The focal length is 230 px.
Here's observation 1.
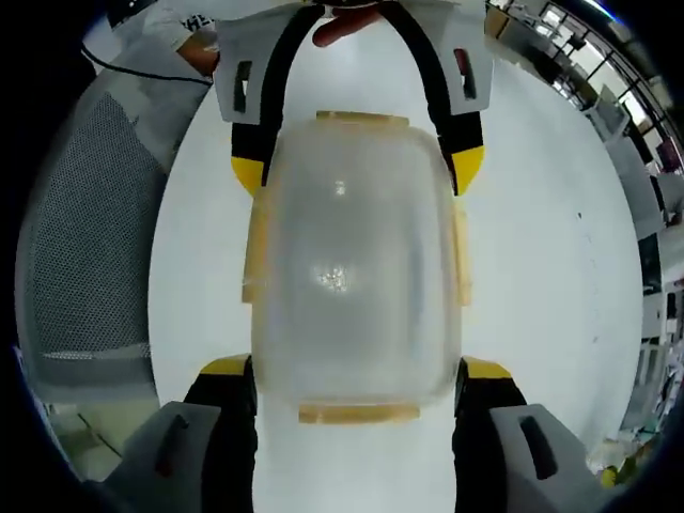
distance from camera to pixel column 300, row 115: 207 mm.
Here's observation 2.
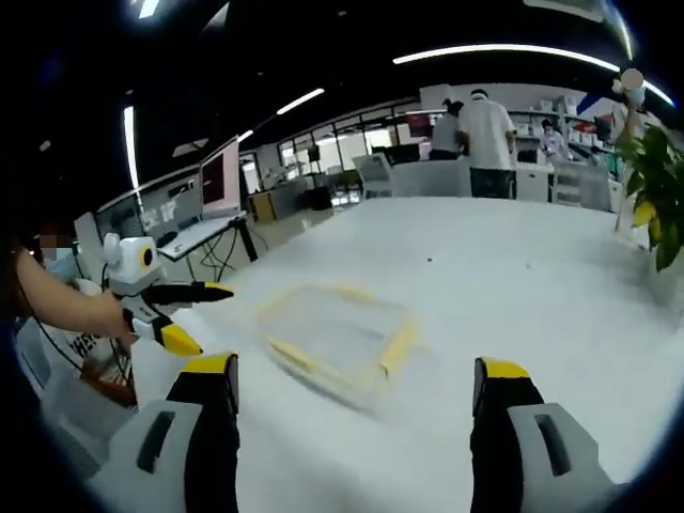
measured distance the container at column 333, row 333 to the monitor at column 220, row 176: 661 mm.
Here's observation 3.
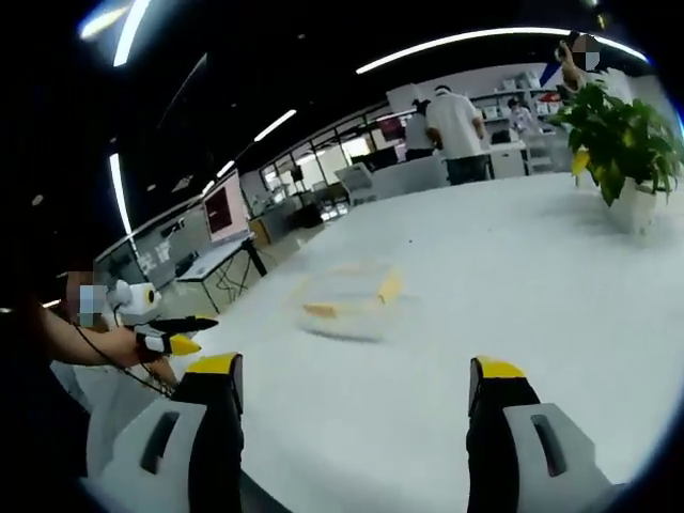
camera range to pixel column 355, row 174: 2348 mm.
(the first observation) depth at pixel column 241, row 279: 171 mm.
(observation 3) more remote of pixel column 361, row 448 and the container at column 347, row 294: The container at column 347, row 294.
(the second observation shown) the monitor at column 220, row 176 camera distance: 645 mm.
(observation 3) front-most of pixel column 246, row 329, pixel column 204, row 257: Pixel column 246, row 329.
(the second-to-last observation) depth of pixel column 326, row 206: 4797 mm.
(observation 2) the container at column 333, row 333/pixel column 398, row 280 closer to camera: The container at column 333, row 333.
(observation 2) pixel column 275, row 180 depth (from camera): 5185 mm.
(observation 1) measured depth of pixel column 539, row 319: 182 mm.
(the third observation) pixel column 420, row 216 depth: 737 mm.
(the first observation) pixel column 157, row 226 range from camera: 175 mm.
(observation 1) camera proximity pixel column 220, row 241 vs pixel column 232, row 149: Pixel column 232, row 149.
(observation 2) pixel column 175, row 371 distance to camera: 268 mm.
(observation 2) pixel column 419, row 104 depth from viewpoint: 4176 mm.
